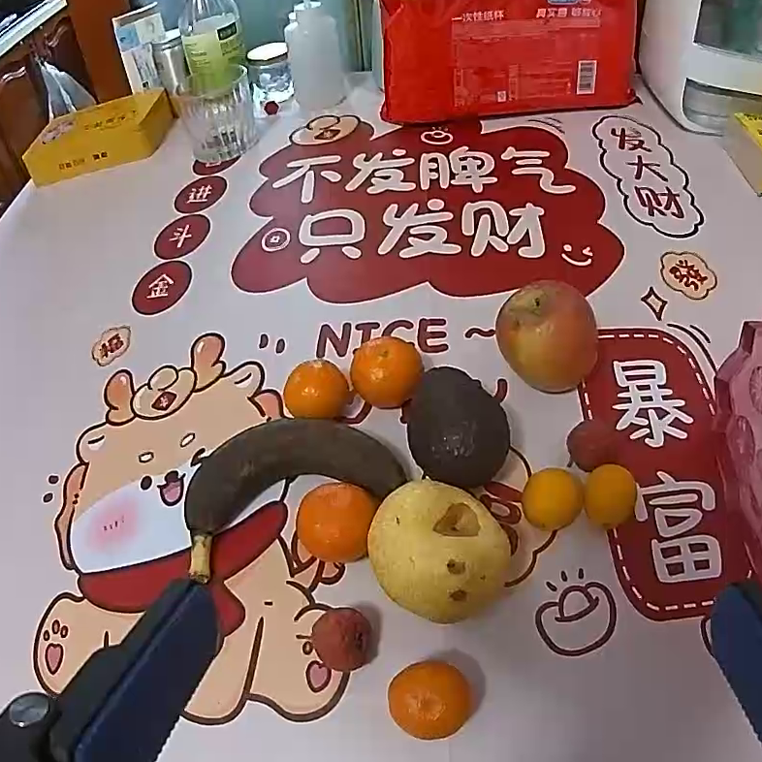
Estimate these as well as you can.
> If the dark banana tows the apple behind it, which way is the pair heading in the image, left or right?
left
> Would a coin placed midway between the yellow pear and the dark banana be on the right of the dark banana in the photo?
yes
